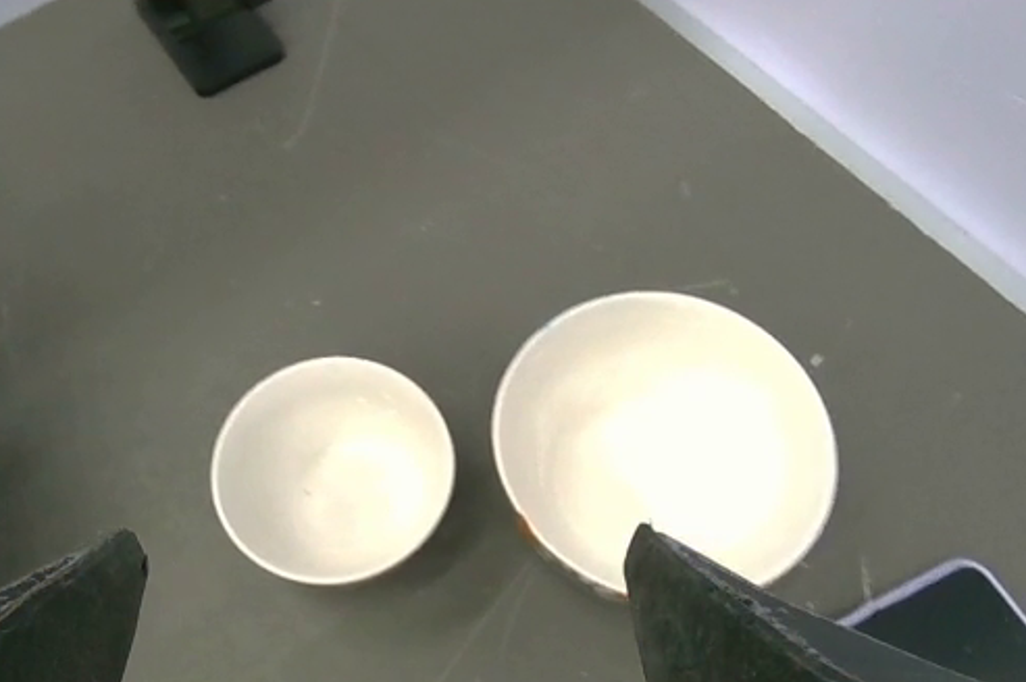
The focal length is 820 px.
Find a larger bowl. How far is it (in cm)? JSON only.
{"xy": [652, 408], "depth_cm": 43.5}
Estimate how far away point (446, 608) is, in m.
0.420
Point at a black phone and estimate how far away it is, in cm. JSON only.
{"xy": [954, 616], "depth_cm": 39.6}
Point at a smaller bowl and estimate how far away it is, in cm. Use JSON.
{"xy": [334, 464], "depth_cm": 43.8}
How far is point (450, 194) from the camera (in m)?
0.522
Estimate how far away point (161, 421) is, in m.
0.470
